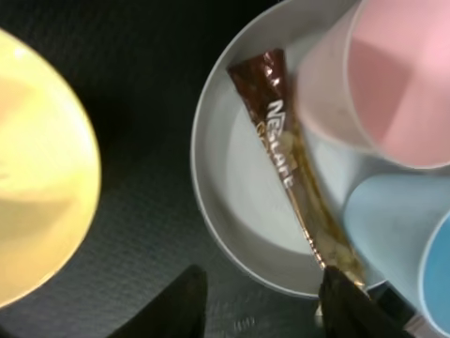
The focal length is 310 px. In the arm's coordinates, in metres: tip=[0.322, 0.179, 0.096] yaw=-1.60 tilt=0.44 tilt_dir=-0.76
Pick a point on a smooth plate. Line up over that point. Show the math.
Smooth plate: at (236, 203)
Spot straight below the gripper: (215, 209)
Error right in the picture: about 0.014 m
Error up in the picture: about 0.002 m
Picture right, in the arm's axes = (cos(yaw), sin(yaw)) = (cos(-1.60), sin(-1.60)) = (-0.029, -1.000)
Picture up, in the arm's axes = (-sin(yaw), cos(yaw)) = (1.000, -0.029)
Move = error right * picture right + error up * picture up = 0.014 * (-0.029, -1.000) + 0.002 * (1.000, -0.029) = (0.002, -0.014) m
Target = tip + move = (0.322, 0.179) + (0.002, -0.014) = (0.324, 0.165) m
Length of the move = sqrt(0.002^2 + (-0.014)^2) = 0.014 m
Lined up before the move (within 0.02 m)? 0.014 < 0.02, so yes
